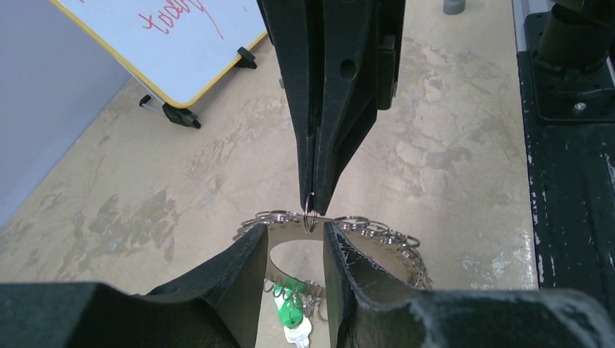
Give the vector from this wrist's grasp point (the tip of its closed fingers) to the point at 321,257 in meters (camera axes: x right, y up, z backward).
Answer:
(0.017, -0.056, -0.166)

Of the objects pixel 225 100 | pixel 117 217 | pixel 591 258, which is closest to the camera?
pixel 591 258

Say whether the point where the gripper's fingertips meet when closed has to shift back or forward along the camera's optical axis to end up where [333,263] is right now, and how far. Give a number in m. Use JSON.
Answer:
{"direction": "back", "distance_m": 0.053}

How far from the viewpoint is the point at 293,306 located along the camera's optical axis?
282 mm

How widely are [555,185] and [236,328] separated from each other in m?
0.328

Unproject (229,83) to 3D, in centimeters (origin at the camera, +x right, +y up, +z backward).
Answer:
(-14.2, 16.1, -53.6)

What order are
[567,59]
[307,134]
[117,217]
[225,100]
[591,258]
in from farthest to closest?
[225,100], [117,217], [567,59], [591,258], [307,134]

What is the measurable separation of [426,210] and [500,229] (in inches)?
2.64

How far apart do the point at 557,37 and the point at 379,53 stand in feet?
0.957

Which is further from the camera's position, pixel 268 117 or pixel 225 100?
pixel 225 100

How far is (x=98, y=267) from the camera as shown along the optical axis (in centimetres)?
38.0

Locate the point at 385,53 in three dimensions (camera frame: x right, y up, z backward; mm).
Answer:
(39, 67, -167)

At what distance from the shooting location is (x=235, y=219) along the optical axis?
36.8 cm

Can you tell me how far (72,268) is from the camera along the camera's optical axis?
39.0 centimetres

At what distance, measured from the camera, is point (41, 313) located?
0.031m

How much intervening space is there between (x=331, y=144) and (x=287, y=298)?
180mm

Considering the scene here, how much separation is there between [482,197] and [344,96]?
8.88 inches

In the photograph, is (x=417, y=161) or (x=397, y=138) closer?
(x=417, y=161)

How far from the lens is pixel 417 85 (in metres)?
0.416

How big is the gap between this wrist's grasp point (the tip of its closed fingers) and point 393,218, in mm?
193

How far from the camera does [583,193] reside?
10.96 inches

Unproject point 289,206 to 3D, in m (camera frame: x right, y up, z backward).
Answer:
(-0.026, -0.033, -0.358)

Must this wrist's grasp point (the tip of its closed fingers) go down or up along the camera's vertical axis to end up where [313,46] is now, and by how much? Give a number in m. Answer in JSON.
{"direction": "up", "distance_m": 0.086}

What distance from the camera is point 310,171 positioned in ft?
0.551

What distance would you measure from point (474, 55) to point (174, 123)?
18.26 inches

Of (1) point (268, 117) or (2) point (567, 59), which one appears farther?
(1) point (268, 117)

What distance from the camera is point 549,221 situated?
27.4 centimetres
